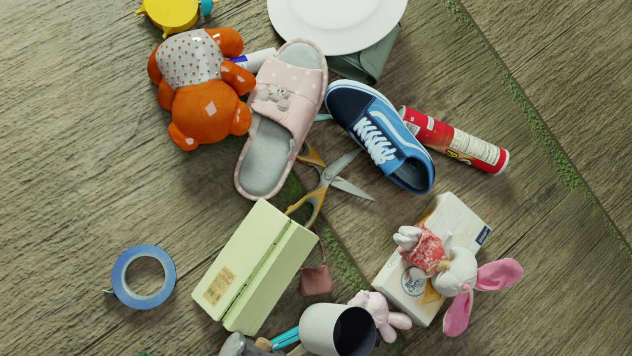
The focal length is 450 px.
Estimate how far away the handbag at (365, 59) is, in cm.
79.4
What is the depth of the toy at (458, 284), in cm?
70.0
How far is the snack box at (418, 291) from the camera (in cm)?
77.2
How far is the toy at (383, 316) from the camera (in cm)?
73.9
